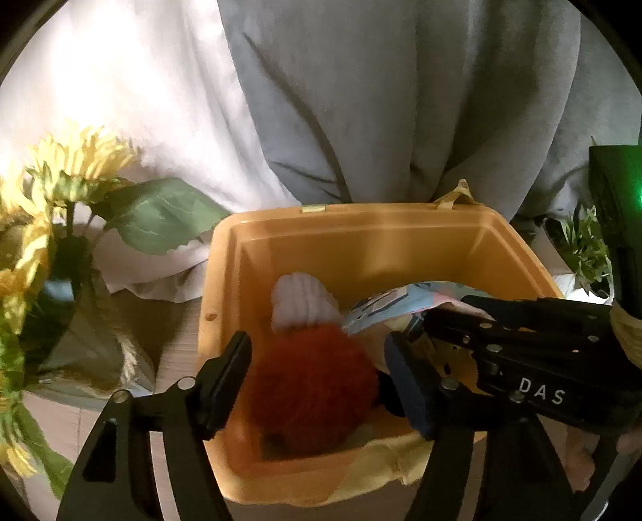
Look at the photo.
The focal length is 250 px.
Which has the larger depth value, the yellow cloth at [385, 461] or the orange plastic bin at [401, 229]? the orange plastic bin
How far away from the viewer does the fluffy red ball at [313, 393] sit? 11.1 cm
